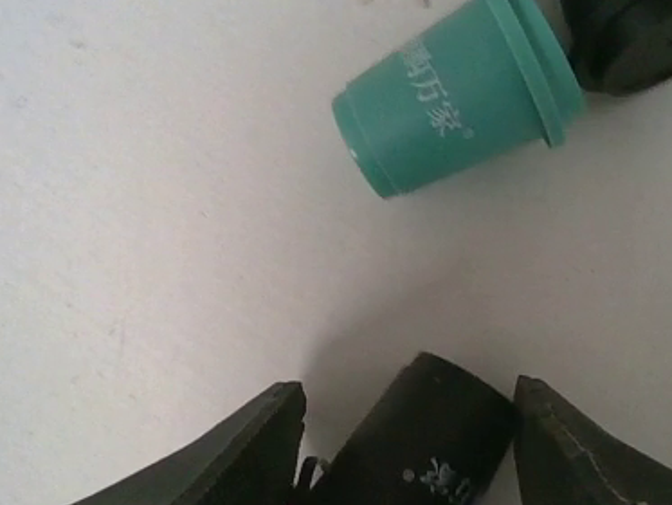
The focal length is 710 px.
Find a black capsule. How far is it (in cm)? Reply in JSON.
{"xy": [413, 477], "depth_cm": 12.7}
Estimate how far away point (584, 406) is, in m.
0.146
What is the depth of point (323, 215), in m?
0.153
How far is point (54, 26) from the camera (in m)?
0.161
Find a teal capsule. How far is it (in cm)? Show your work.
Position in the image: (449, 96)
Edge pixels: (346, 145), (557, 40)
Size in the image = √((557 − 346)² + (145 − 40)²) = 236 px
True size ≈ 4.2 cm
Depth = focal length × true size / size in the image = 710 × 4.2 / 236 = 12.6 cm
